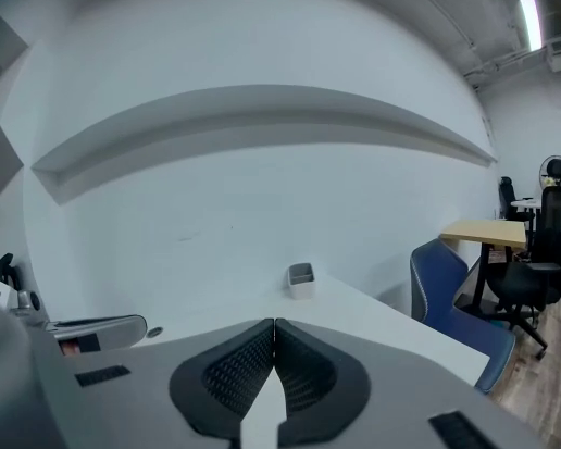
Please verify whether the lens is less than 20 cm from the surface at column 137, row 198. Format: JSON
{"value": false}
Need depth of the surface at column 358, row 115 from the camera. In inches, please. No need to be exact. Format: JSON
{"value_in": 25}
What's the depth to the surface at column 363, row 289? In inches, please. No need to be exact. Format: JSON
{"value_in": 27}
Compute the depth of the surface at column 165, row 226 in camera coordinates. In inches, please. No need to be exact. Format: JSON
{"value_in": 18}
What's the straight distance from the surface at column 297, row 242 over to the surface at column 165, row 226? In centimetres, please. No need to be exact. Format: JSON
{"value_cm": 46}
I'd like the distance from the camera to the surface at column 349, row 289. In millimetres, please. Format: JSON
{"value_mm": 479}
